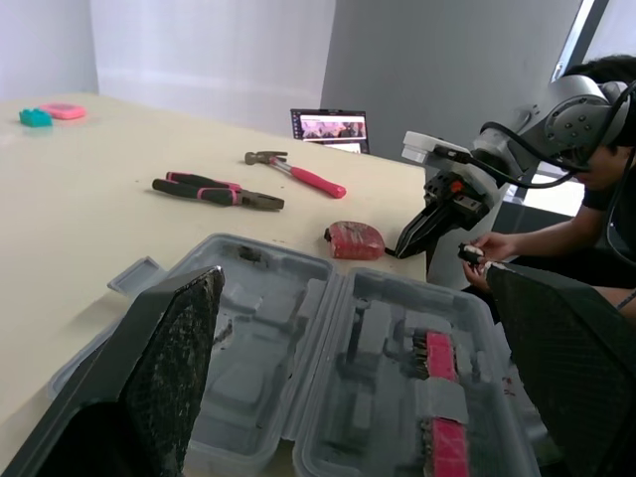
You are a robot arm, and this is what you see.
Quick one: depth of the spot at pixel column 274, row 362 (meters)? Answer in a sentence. The z-distance from the camera to the spot at pixel column 274, row 362 is 0.223 m.
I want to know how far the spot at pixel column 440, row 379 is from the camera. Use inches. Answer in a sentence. The range from the camera to the spot at pixel column 440, row 379 is 8.8 in.
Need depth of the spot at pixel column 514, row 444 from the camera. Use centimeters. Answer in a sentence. The spot at pixel column 514, row 444 sits 19.7 cm from the camera.
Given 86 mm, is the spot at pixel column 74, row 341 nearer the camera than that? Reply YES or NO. NO.
